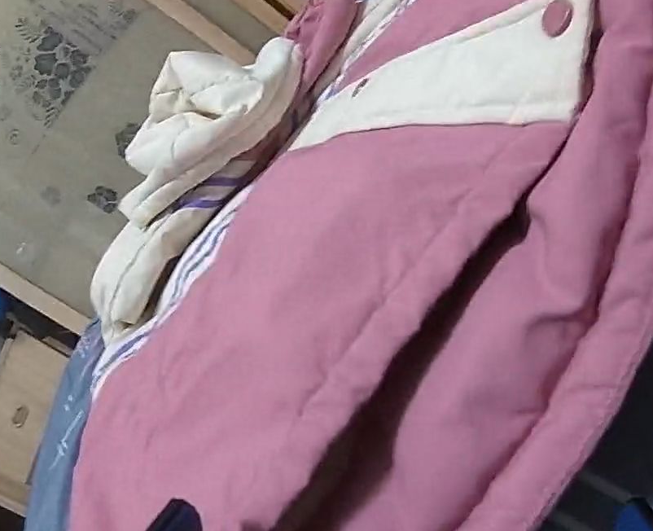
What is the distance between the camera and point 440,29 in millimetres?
279

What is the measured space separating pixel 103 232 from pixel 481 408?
1235 millimetres

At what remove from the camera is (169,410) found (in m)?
0.22

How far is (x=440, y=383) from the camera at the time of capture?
4.62 inches

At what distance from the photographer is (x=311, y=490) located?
0.406 ft

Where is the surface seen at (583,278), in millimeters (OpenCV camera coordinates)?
(58, 1, 105)

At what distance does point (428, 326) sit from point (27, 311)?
131.1 cm

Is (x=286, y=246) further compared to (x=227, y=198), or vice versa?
(x=227, y=198)

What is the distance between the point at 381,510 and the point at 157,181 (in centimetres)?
37.2

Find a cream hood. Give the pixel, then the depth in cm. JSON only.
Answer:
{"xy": [210, 127], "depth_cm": 40.1}

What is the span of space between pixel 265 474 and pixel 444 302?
0.228 ft

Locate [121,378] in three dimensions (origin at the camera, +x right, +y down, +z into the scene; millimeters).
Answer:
(-148, 74, 332)

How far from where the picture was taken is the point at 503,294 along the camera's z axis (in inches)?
4.58

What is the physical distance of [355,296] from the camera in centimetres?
15.6

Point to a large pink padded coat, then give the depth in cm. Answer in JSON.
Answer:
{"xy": [405, 347], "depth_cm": 13.1}

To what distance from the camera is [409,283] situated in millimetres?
136

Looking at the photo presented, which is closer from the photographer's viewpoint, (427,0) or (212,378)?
(212,378)

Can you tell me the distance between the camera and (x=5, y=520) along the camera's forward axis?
1.81 m
